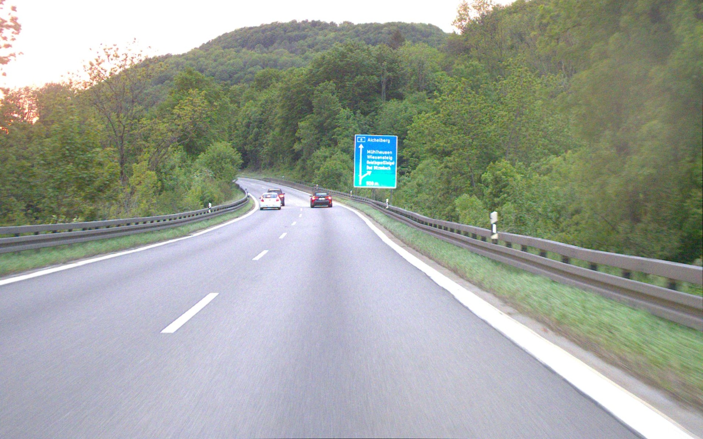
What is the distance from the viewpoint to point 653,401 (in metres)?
9.57

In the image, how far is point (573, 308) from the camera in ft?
48.2

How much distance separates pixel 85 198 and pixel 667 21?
22.5m

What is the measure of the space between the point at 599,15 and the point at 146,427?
101 ft

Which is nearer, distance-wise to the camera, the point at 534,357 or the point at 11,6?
the point at 534,357

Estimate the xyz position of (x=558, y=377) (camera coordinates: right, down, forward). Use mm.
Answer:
(1805, 1395, 10832)

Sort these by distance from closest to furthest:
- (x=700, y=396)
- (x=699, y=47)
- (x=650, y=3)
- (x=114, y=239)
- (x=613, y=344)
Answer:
(x=700, y=396), (x=613, y=344), (x=699, y=47), (x=650, y=3), (x=114, y=239)

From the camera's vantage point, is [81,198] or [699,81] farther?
[81,198]

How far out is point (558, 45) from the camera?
39466mm

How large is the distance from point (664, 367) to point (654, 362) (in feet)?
1.02

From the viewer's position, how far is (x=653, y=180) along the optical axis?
3374cm

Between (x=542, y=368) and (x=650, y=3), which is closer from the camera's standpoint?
(x=542, y=368)

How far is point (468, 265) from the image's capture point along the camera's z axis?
2610 cm

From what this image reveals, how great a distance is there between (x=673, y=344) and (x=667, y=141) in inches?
856

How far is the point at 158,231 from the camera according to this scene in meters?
45.9

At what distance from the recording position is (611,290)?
1523 cm

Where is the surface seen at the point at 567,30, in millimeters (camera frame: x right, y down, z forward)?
(7750, -6520, 44573)

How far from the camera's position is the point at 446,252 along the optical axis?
105 ft

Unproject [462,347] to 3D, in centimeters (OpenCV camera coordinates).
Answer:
(116, 135, 1287)

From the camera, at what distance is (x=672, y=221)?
31615 mm

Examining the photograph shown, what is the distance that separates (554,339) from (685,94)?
18.8 metres

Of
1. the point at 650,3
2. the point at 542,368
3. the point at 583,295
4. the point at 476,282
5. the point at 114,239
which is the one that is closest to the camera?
the point at 542,368

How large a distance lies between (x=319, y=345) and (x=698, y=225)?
19.9 metres
